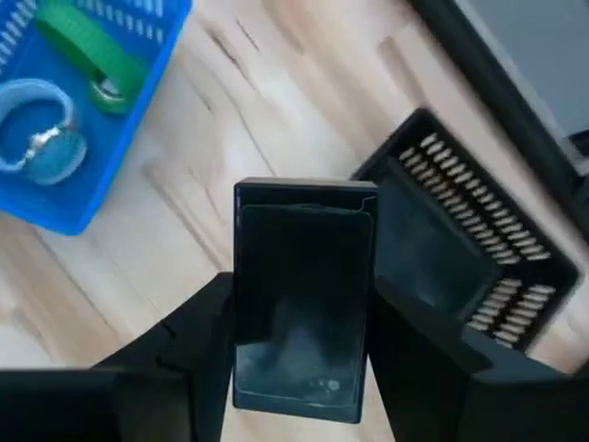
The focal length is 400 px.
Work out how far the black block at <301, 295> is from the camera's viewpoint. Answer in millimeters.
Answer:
95 millimeters
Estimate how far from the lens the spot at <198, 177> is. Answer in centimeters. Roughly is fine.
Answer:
27 centimeters
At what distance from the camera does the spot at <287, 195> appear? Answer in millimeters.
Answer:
91 millimeters
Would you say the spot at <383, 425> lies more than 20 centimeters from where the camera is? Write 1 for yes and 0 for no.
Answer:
1
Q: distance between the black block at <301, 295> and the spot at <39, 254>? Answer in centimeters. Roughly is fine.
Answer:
22 centimeters
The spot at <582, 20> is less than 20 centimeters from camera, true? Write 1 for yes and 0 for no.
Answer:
0
